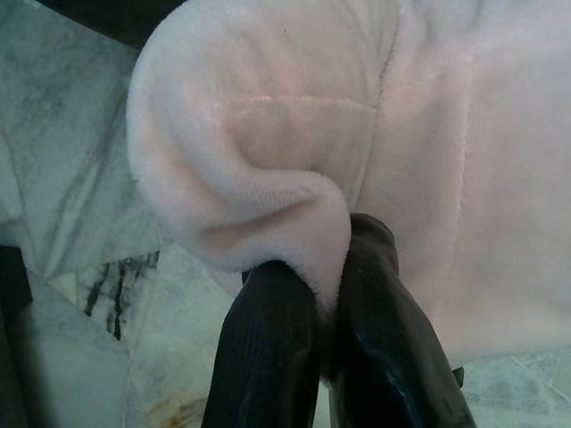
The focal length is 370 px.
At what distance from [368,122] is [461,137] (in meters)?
0.027

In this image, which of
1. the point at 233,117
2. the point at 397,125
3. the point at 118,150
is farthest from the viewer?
the point at 118,150

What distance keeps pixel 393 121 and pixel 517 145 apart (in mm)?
32

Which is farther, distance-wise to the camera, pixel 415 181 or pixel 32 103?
pixel 32 103

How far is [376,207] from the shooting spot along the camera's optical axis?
0.095m

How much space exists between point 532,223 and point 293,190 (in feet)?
0.236

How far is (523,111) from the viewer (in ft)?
0.296

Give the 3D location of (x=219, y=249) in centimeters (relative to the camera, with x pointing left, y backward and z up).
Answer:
(1.2, -6.8, -0.7)

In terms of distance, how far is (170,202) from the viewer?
63 millimetres

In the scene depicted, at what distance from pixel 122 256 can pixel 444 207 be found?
0.764 metres

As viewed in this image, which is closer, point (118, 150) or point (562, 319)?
point (562, 319)

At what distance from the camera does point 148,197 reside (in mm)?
65

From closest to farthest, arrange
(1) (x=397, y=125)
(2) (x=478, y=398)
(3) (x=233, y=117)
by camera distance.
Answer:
(3) (x=233, y=117), (1) (x=397, y=125), (2) (x=478, y=398)

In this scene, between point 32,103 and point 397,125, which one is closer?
point 397,125

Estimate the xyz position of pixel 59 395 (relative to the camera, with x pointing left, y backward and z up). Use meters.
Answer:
(0.512, -0.816, -0.419)

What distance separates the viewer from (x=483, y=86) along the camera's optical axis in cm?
9.2

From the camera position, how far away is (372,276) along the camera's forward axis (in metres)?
0.061

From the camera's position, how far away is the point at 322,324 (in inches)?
2.51

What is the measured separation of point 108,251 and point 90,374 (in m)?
0.279

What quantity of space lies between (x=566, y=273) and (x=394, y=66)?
0.236 ft

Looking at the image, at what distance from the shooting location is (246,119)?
6.4cm

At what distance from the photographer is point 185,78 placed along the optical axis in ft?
0.204

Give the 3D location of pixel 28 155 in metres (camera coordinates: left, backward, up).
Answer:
(0.566, -0.796, 0.123)
